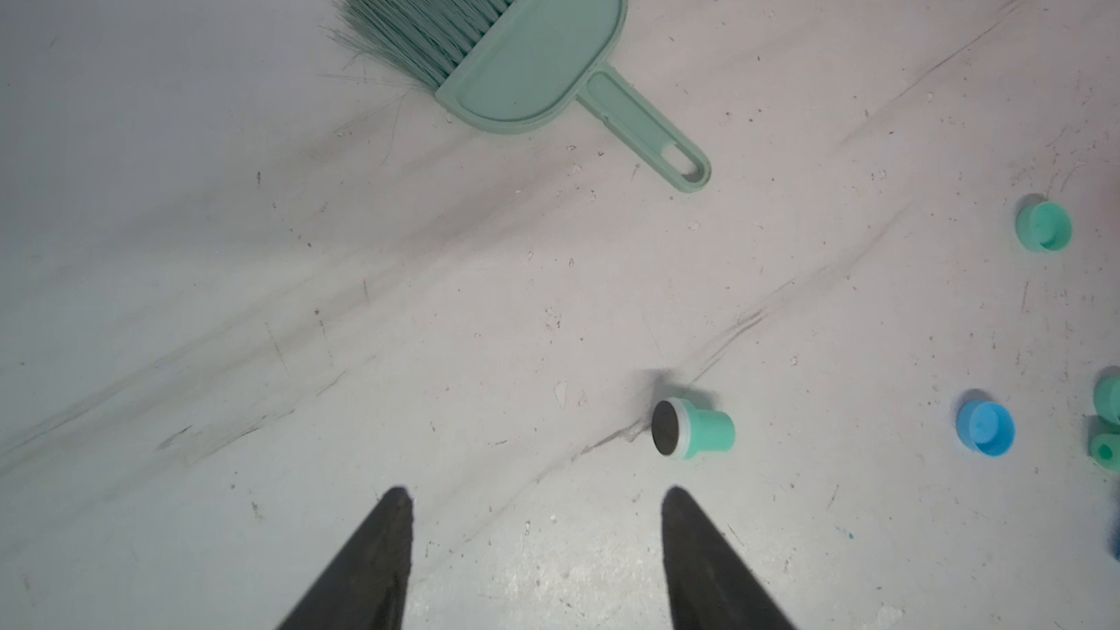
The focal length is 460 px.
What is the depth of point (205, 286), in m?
0.220
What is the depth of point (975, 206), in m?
0.262
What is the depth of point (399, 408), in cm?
22.3
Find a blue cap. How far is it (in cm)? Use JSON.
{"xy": [985, 426], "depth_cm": 24.9}
